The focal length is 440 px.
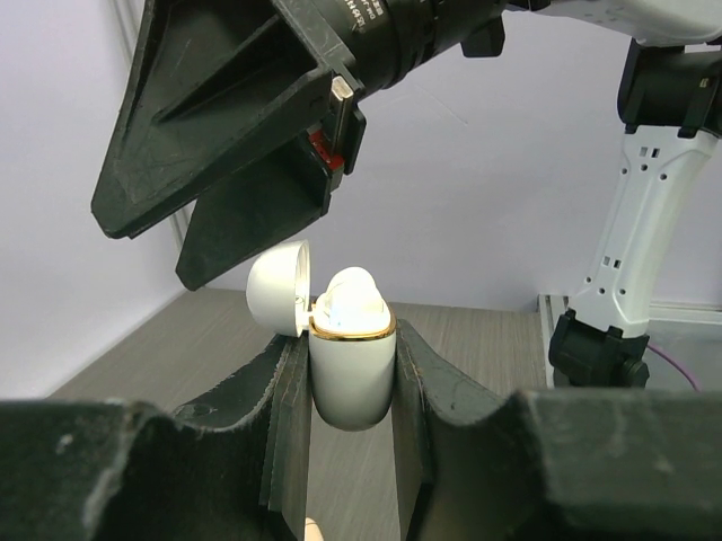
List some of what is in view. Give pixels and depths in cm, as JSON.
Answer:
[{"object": "earbuds", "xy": [352, 298], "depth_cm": 11.1}, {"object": "charging case", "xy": [352, 378], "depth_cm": 10.9}]

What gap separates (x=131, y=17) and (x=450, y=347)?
78.8 cm

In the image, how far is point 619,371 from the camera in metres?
0.425

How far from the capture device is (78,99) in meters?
0.714

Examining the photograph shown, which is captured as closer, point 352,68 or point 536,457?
point 536,457

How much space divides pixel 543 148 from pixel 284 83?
641mm

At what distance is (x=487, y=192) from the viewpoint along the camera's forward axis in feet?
2.407

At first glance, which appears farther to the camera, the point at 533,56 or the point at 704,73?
the point at 533,56

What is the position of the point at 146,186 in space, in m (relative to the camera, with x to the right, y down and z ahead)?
(-0.063, -0.025, 0.127)

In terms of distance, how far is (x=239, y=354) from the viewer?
2.328 ft

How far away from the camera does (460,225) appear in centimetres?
77.0

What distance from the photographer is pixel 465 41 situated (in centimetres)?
23.4

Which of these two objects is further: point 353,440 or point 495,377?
point 495,377

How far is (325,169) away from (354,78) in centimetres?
4.3

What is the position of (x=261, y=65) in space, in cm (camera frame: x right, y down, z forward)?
(-3.1, -6.4, 13.6)

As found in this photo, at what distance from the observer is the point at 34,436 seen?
0.106 ft

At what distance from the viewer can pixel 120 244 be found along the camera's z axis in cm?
81.3
